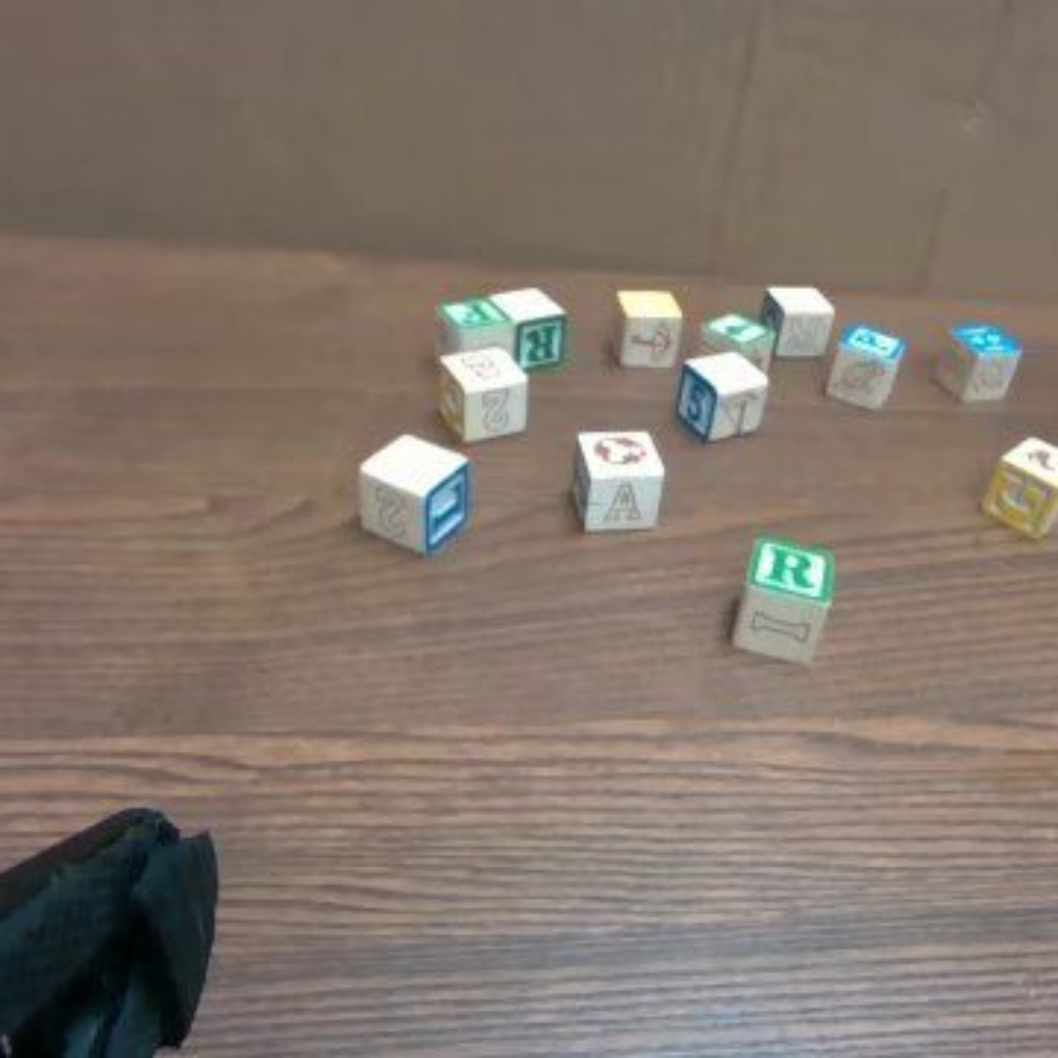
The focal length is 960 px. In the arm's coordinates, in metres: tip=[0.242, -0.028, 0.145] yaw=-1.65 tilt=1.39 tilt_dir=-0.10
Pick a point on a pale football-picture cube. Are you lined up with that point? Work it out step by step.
Pale football-picture cube: pixel (415, 474)
Where the gripper would land if it went straight down: below the image
Offset right in the image ≈ -0.072 m
Offset up in the image ≈ 0.242 m
Image right, in the arm's axes = (cos(yaw), sin(yaw)) = (cos(-1.65), sin(-1.65)) = (-0.079, -0.997)
Image up, in the arm's axes = (-sin(yaw), cos(yaw)) = (0.997, -0.079)
Move = offset right × image right + offset up × image up = -0.072 × (-0.079, -0.997) + 0.242 × (0.997, -0.079) = (0.247, 0.053) m
Target = tip + move = (0.242, -0.028) + (0.247, 0.053) = (0.489, 0.025) m
Distance to move = √(0.247² + 0.053²) = 0.253 m
Lined up (within 0.02 m)? 0.253 ≥ 0.02, so no
